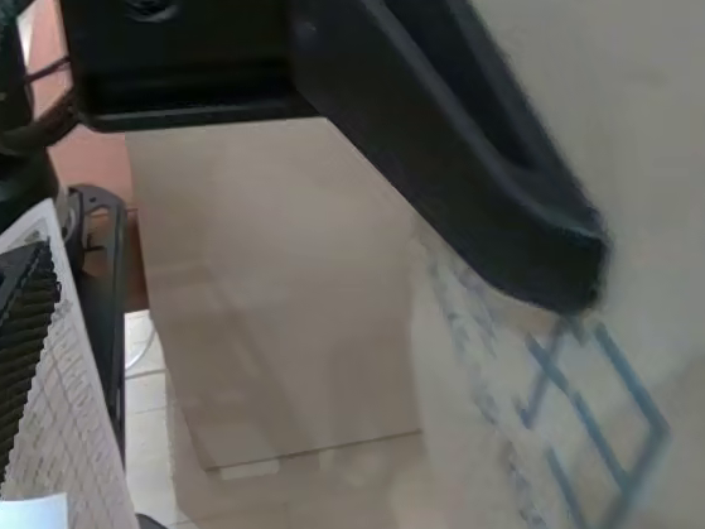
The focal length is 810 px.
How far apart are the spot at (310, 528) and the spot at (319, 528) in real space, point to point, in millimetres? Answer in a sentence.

It's about 12 mm.

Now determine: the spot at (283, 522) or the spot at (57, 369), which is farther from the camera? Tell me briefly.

Farther: the spot at (283, 522)

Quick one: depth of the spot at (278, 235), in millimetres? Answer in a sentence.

I'd say 849 mm.

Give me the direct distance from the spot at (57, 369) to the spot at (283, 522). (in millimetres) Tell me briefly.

Just about 781 mm.

